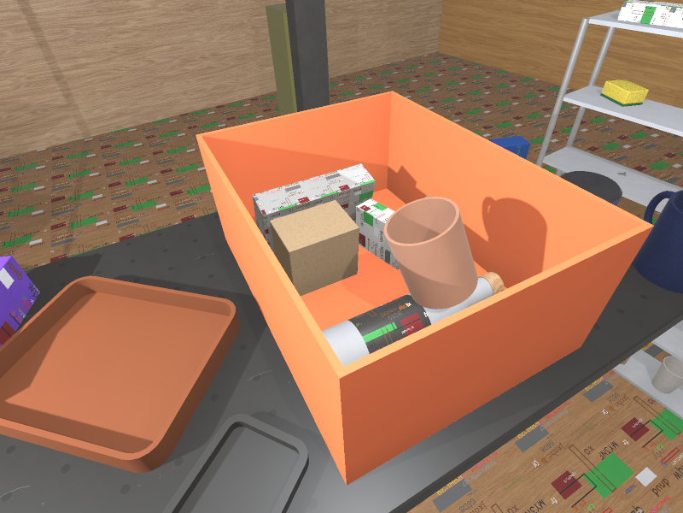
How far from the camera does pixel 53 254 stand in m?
2.01

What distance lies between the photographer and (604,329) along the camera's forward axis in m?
0.46

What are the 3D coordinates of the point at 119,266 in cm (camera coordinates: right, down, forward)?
(-32.4, 1.4, 57.5)

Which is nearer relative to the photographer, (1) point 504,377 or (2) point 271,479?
(2) point 271,479

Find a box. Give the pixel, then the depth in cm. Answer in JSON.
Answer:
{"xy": [317, 246], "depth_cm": 46.9}

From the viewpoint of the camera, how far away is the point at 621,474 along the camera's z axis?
1.15 meters

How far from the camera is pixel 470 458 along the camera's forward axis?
1.178ft

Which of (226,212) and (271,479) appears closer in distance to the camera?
(271,479)

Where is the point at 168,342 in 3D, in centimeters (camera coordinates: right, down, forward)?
(-20.4, 10.1, 46.4)

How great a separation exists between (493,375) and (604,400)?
1269 mm

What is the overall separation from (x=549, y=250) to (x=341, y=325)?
24.2 centimetres

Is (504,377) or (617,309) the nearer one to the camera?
(504,377)

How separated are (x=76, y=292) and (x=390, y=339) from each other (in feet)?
1.36

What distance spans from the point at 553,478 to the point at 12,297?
4.454ft

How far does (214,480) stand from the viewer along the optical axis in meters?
0.35

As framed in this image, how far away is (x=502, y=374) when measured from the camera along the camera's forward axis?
0.37 m

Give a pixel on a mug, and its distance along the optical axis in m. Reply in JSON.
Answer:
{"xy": [436, 259], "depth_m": 0.357}

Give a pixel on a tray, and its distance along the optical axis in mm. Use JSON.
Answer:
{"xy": [113, 370], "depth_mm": 438}

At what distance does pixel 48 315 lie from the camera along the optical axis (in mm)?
481

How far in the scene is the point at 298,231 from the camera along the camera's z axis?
1.569 ft
